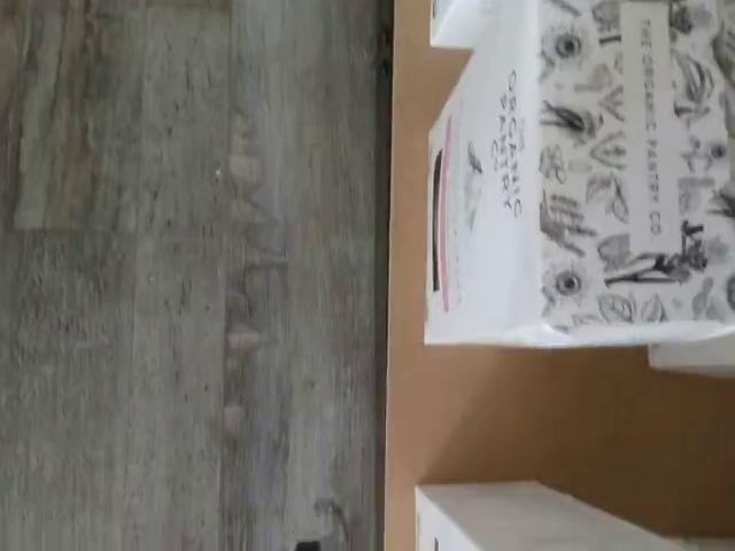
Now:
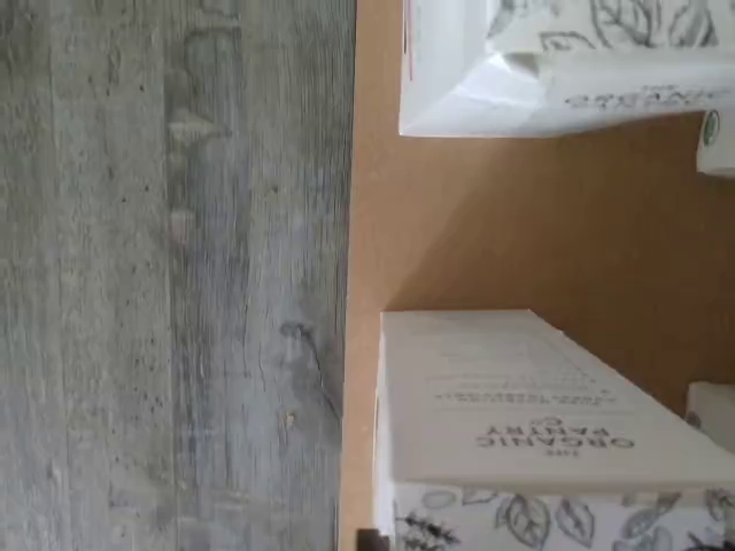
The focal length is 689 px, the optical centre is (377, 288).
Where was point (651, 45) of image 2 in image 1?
[632, 321]
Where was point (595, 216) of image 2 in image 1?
[576, 403]
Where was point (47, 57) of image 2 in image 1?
[132, 286]
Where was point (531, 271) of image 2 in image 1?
[531, 448]
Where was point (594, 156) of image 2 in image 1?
[570, 357]
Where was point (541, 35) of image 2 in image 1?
[572, 315]
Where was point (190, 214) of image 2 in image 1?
[241, 407]
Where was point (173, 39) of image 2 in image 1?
[235, 270]
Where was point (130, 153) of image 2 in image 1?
[194, 359]
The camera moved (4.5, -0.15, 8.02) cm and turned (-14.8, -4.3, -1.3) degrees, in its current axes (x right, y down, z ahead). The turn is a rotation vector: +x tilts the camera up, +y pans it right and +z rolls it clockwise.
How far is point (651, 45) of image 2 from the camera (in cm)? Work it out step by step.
Match in image 1: (632, 321)
Lens distortion: small
With the camera's turn undone = (632, 321) rotated by (14.8, 4.3, 1.3) degrees = (700, 146)
Shift in y = 146 - 45 = 101 px
Pixels from centre = 146 - 288 = -142 px
Depth = (focal length * move down - pixels from centre * move ahead) / shift = (689 * (-0.15) - (-142) * 8.02) / 101 = (-103.35 - (-1138.84)) / 101 = 1035.49 / 101 = 10.3 cm
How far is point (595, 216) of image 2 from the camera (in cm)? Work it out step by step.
Match in image 1: (576, 403)
Lens distortion: small
With the camera's turn undone = (576, 403) rotated by (14.8, 4.3, 1.3) degrees = (631, 229)
Shift in x = 631 - 595 = 36 px
Pixels from centre = 631 - 377 = 254 px
Depth = (focal length * move right - pixels from centre * move ahead) / shift = (689 * 4.5 - 254 * 8.02) / 36 = (3100.5 - 2037.08) / 36 = 1063.42 / 36 = 29.5 cm
